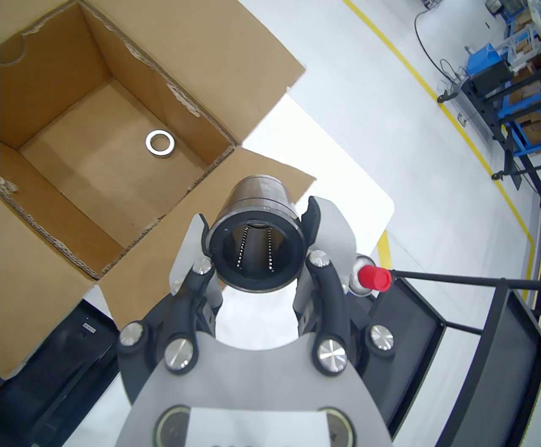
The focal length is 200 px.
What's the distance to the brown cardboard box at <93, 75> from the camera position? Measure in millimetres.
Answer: 336
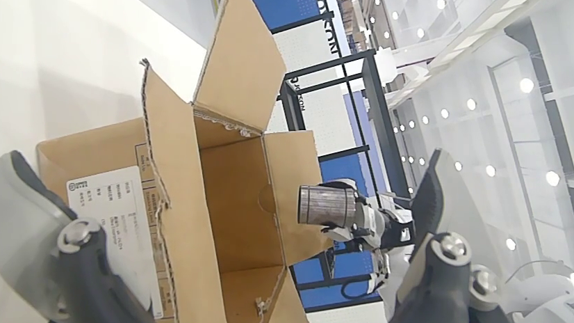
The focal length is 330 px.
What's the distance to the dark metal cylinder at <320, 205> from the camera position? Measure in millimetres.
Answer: 439
